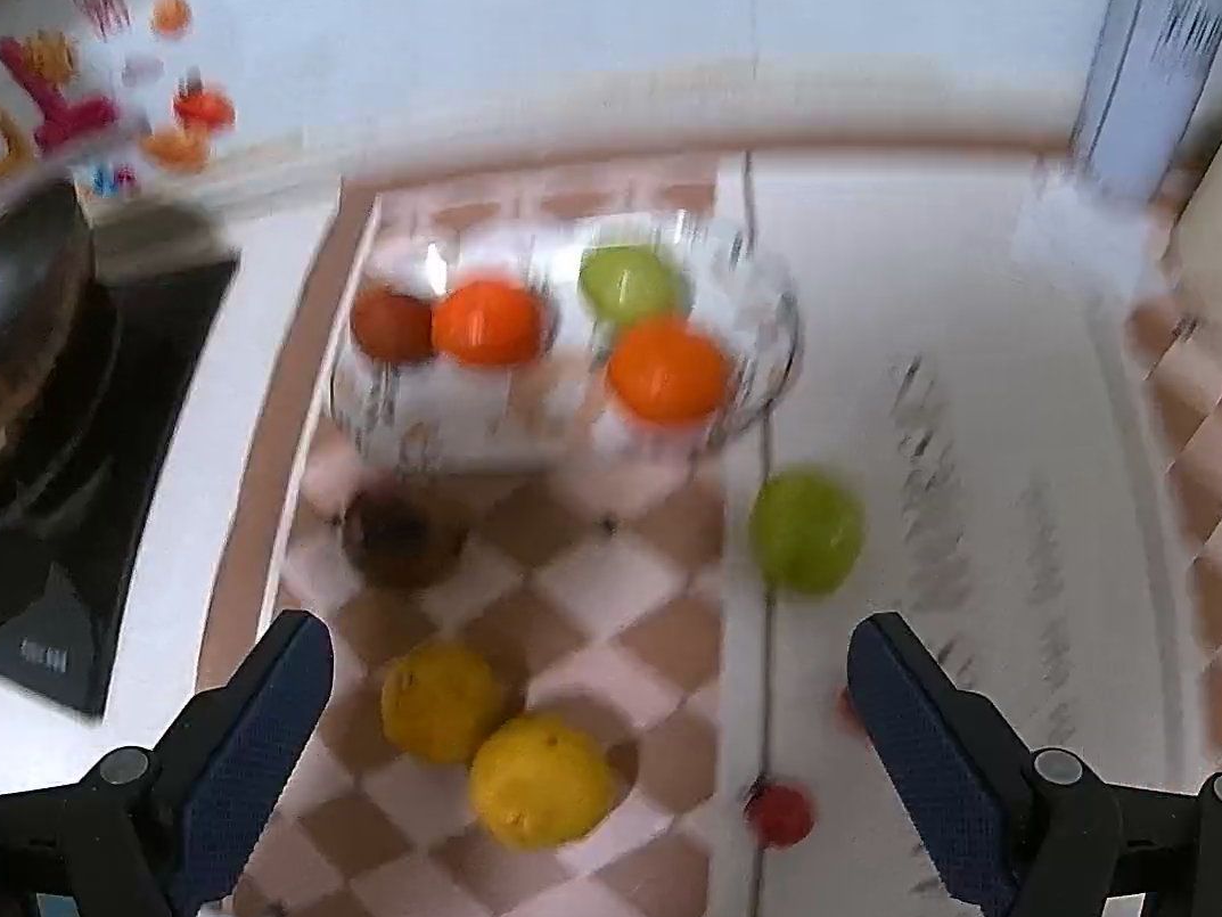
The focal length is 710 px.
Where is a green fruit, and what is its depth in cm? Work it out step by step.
Position in the image: (804, 517)
Edge pixels: (806, 467), (806, 595)
Apparent size = 595 - 467 = 128 px
Actual size ~ 5.8 cm
Distance from the camera = focal length * actual size / apparent size = 710 * 5.8 / 128 = 32.2 cm
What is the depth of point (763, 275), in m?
0.392
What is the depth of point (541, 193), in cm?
50.3
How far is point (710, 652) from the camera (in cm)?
32.8
